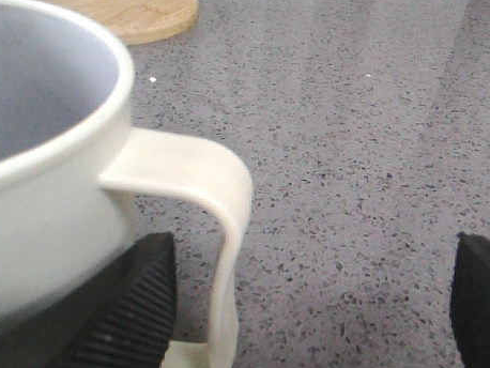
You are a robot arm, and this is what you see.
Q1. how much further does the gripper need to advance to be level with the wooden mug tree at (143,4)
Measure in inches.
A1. 10.7in forward.

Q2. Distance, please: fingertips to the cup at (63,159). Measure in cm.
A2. Close to 6.0cm.

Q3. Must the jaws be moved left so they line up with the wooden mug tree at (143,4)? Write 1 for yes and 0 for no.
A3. 1

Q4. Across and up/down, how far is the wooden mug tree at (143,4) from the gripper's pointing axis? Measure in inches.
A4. You'd move 4.6in left and 1.4in up.

